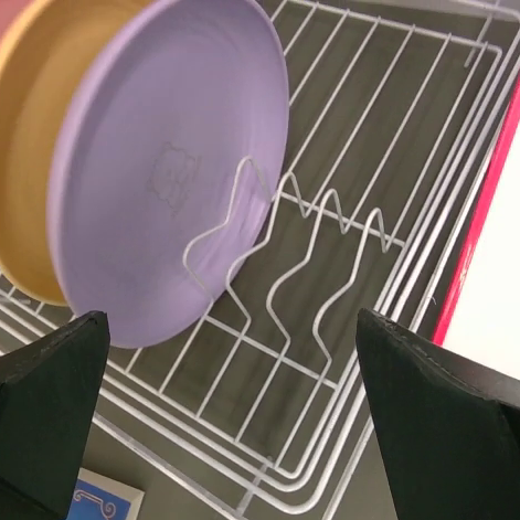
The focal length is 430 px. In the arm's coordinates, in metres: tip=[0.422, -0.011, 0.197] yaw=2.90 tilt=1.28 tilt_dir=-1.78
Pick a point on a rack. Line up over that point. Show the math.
Rack: at (296, 474)
Where the gripper would land: (261, 386)
Gap right in the picture ≈ 0.021 m
Gap up in the picture ≈ -0.056 m
Picture right, in the arm's axes = (cos(yaw), sin(yaw)) = (cos(2.90), sin(2.90)) = (-0.971, 0.239)
Picture up, in the arm's axes = (-sin(yaw), cos(yaw)) = (-0.239, -0.971)
Move = gap right × picture right + gap up × picture up = 0.021 × (-0.971, 0.239) + (-0.056) × (-0.239, -0.971) = (-0.007, 0.059) m
Goal = tip + move = (0.422, -0.011) + (-0.007, 0.059) = (0.415, 0.048) m
Distance to move = √((-0.007)² + 0.059²) = 0.059 m
Lined up before moving (within 0.02 m)? 0.059 ≥ 0.02, so no
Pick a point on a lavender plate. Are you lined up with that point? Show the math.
Lavender plate: at (183, 96)
Where the gripper would land: (261, 386)
Gap right in the picture ≈ -0.027 m
Gap up in the picture ≈ 0.125 m
Picture right, in the arm's axes = (cos(yaw), sin(yaw)) = (cos(2.90), sin(2.90)) = (-0.971, 0.239)
Picture up, in the arm's axes = (-sin(yaw), cos(yaw)) = (-0.239, -0.971)
Move = gap right × picture right + gap up × picture up = -0.027 × (-0.971, 0.239) + 0.125 × (-0.239, -0.971) = (-0.004, -0.128) m
Goal = tip + move = (0.422, -0.011) + (-0.004, -0.128) = (0.418, -0.139) m
Distance to move = √((-0.004)² + (-0.128)²) = 0.128 m
Lined up (within 0.02 m)? 0.128 ≥ 0.02, so no
